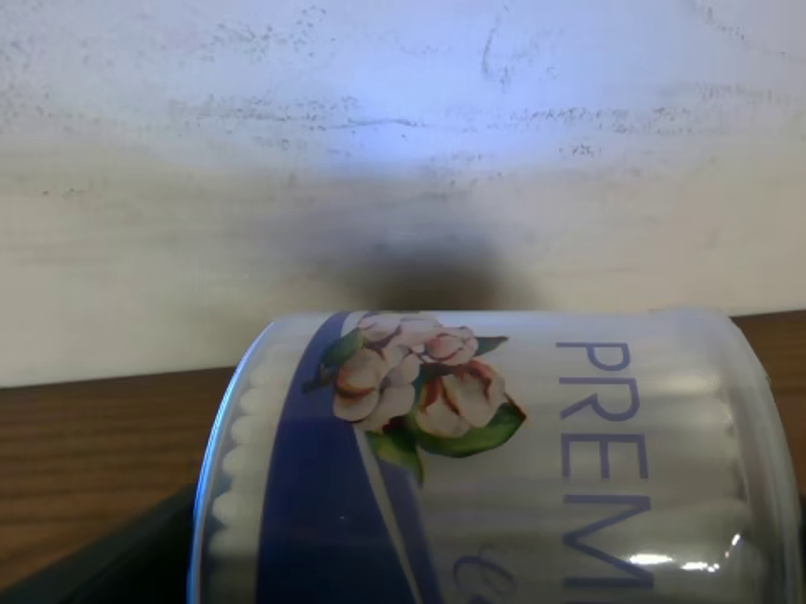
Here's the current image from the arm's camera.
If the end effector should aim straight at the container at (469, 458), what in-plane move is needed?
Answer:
0.1 centimeters to the left; 1.9 centimeters up
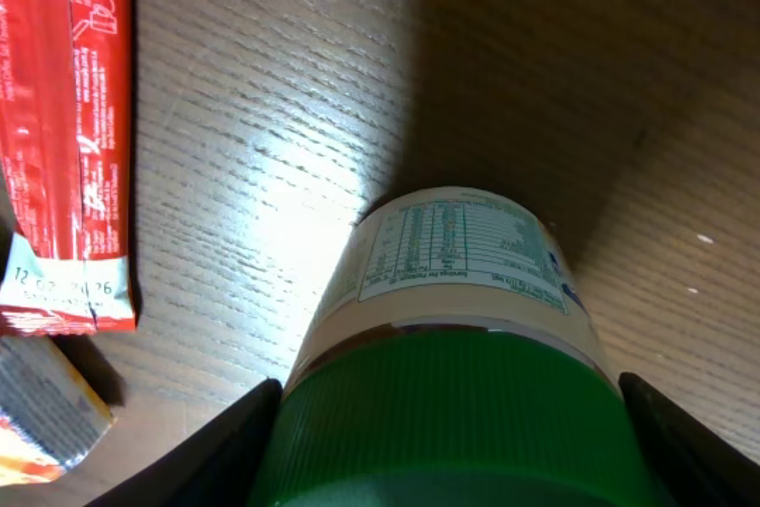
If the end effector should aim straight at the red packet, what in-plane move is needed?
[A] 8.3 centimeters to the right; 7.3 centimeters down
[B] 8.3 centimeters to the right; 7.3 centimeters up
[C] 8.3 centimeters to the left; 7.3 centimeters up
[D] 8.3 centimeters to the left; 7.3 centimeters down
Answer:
C
